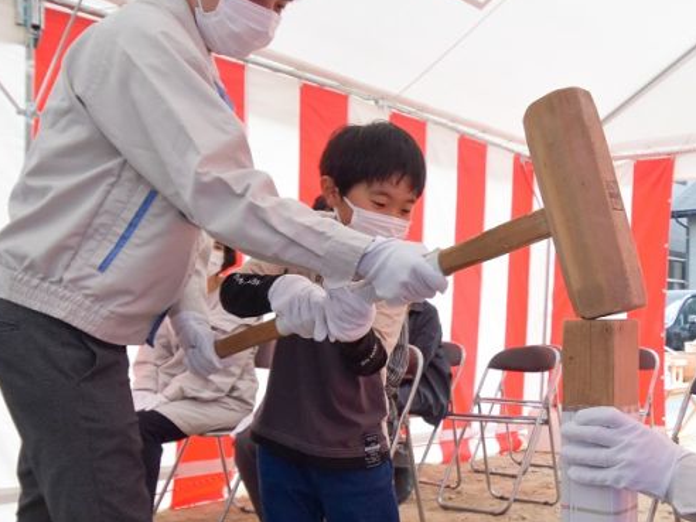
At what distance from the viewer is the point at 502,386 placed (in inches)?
245

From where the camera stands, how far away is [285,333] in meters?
1.63

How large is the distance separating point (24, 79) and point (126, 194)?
9.12ft

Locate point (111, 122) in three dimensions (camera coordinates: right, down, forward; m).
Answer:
(-0.37, -0.22, 1.55)

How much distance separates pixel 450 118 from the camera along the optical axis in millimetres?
5835

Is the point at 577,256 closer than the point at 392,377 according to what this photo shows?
Yes

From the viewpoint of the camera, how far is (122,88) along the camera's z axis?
154 cm

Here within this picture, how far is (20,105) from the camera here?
4.07m

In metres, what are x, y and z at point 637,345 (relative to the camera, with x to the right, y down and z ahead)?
(0.41, 0.12, 1.16)

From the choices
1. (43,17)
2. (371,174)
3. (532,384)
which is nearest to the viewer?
(371,174)

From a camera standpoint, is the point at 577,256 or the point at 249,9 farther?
the point at 249,9

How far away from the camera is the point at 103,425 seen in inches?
62.8

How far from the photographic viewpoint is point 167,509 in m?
4.63

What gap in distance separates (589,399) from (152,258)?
0.83 meters

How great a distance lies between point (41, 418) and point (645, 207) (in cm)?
571

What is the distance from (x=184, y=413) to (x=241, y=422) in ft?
0.82

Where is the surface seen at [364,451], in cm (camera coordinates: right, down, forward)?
(4, 42, 189)

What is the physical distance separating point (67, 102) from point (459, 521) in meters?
3.25

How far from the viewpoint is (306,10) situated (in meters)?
4.66

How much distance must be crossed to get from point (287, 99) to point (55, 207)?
3543mm

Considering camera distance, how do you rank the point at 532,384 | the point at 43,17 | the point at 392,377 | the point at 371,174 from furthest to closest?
1. the point at 532,384
2. the point at 43,17
3. the point at 392,377
4. the point at 371,174

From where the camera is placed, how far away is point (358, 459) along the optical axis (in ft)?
6.16

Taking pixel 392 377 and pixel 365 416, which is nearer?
pixel 365 416
